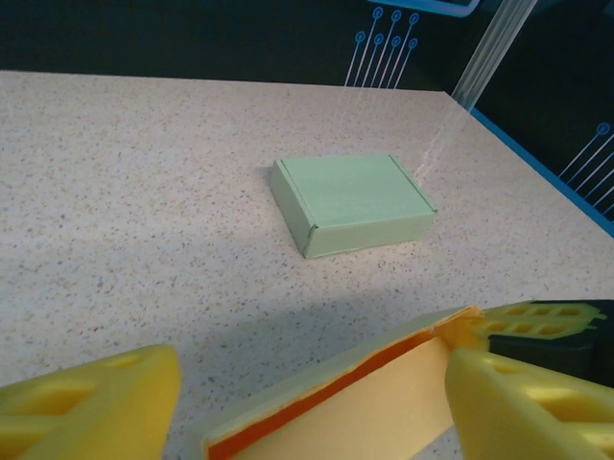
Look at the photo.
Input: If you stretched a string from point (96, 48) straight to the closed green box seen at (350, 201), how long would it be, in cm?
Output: Looks like 39.2 cm.
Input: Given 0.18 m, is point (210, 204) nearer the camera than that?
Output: nope
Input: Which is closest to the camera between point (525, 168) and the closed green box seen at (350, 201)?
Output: The closed green box seen at (350, 201) is closer to the camera.
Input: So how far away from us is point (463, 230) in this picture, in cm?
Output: Estimated at 45.6 cm.
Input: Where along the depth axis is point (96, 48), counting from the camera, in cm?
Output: About 47.8 cm from the camera.
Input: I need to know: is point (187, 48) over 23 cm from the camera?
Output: yep
